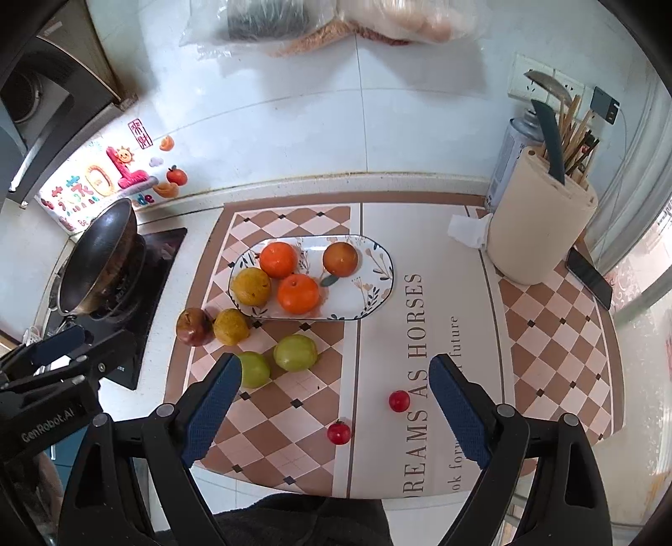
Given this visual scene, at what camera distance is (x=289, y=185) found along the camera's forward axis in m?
0.53

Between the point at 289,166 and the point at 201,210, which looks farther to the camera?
the point at 201,210

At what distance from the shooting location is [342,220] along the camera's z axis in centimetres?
50.0

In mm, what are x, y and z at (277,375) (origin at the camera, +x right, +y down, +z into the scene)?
(-85, 135, 369)

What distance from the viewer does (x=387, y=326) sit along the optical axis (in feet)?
1.26

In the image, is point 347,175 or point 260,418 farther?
point 347,175

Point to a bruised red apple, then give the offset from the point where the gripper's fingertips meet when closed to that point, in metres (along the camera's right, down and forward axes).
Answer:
[195, 326], offset (-0.224, 0.030, 0.241)

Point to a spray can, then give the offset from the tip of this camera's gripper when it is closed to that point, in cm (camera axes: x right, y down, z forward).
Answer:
(506,164), offset (31.0, -25.5, 22.5)

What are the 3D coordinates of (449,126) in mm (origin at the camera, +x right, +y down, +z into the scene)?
(212, -292, 377)

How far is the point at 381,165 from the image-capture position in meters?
0.48

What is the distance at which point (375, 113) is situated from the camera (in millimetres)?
378

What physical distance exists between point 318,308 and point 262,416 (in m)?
0.19

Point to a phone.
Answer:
[588,276]

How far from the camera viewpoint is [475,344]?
0.35 metres

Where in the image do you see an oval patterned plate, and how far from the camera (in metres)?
[373, 289], 0.407 metres

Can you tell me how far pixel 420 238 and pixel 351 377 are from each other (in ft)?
0.90

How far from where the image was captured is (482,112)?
1.088 feet

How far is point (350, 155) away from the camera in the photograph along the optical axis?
0.47m

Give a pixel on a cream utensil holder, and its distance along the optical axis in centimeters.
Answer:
(542,234), 28.5 centimeters

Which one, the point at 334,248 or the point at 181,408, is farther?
the point at 334,248

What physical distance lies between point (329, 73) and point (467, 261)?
0.40m

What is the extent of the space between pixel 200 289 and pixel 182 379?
179 mm
